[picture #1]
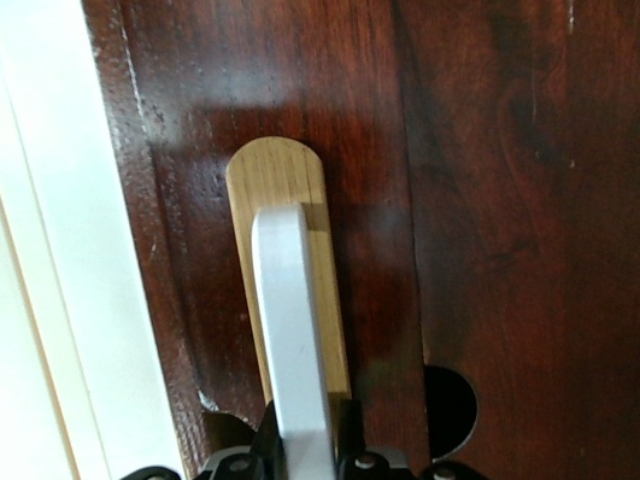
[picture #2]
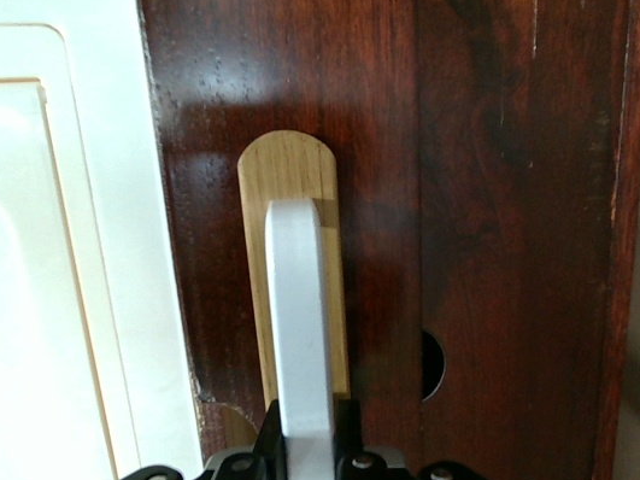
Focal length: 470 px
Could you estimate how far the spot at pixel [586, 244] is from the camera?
0.207 m.

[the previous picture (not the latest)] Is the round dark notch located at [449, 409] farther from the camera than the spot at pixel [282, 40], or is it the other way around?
The round dark notch located at [449, 409].

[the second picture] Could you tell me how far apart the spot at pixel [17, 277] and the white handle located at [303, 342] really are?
0.148 m.

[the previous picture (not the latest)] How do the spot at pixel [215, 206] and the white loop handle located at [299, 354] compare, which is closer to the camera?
The white loop handle located at [299, 354].

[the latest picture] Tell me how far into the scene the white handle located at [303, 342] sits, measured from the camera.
0.124 m.

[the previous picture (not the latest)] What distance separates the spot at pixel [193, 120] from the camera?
0.158 m.

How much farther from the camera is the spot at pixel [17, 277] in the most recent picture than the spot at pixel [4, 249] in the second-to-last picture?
0.037 m.

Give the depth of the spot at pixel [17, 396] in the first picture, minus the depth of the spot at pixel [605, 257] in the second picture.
-0.030 m.

